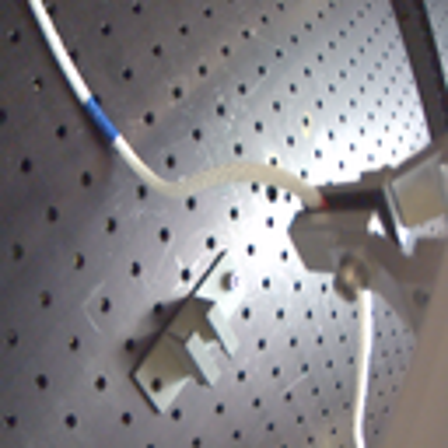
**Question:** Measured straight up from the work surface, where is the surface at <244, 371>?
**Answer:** 0 mm

